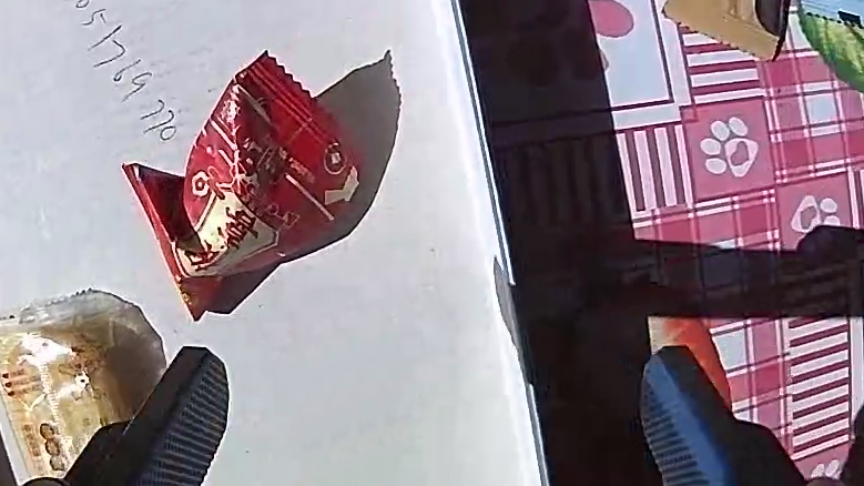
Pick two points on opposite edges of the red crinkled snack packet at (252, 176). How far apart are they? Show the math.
Real span ≈ 5.8 cm
Edges: (161, 250), (330, 115)
Apparent span = √((330 − 161)² + (250 − 115)²) = 216 px
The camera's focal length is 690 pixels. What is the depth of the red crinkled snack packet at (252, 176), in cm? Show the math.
Depth = focal length × real span ÷ apparent span = 690 × 5.8 ÷ 216 = 18.5 cm
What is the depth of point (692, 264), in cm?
19.4
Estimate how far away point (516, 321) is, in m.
0.16
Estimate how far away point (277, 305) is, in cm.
18.7
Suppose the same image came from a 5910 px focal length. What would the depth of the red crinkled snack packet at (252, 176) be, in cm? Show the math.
Depth = focal length × real span ÷ apparent span = 5910 × 5.8 ÷ 216 = 158.7 cm
